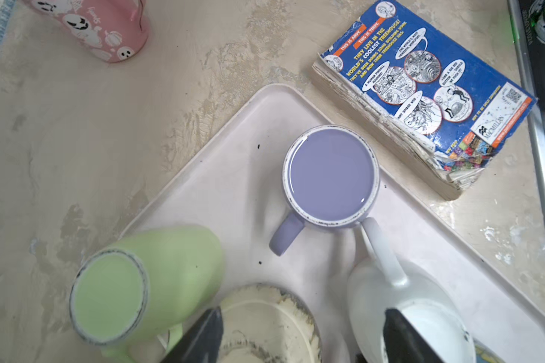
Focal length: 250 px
Is the gripper lined up with the upturned cream mug at pixel [269, 322] to within 0.045 m?
(A) Yes
(B) No
Answer: (B)
How far is the green mug at pixel [143, 285] from the end effector fingertips?
(A) 0.090 m
(B) 0.134 m
(C) 0.060 m
Answer: (B)
tcp to the upturned cream mug at pixel [269, 322] along the approach axis, how far
(A) 0.023 m
(B) 0.048 m
Answer: (B)
